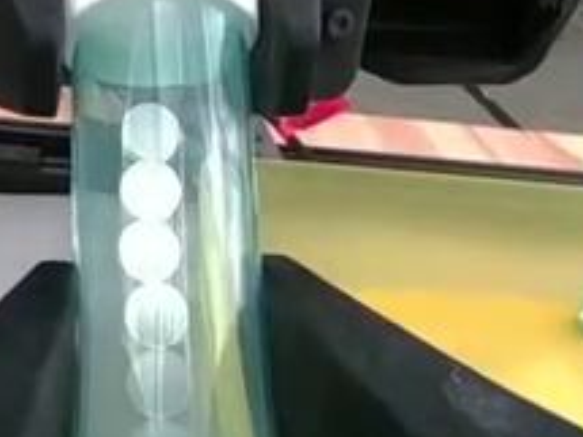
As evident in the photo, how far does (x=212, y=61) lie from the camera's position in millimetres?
101

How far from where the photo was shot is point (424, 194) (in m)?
0.478

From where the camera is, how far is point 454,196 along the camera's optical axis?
48.1 centimetres

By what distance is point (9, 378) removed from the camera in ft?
0.235

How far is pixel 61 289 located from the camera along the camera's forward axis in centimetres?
9.3

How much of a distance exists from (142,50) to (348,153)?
501 mm

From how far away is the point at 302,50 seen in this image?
10.7 cm

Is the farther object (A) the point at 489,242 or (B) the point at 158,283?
(A) the point at 489,242

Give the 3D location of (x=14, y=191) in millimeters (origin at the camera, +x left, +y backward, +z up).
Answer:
(159, -492, 15)

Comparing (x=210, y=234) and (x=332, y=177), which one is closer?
(x=210, y=234)

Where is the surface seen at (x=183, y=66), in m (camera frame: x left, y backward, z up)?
(0.012, -0.099, 0.017)

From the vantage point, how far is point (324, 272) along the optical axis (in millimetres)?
473

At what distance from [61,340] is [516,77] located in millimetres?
148

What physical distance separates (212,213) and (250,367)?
0.017m

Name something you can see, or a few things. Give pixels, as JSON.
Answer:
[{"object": "clear medicine bottle", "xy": [164, 259]}]

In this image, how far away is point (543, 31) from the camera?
200 mm

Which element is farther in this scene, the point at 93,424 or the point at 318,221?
the point at 318,221

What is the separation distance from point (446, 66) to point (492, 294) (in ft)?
1.025
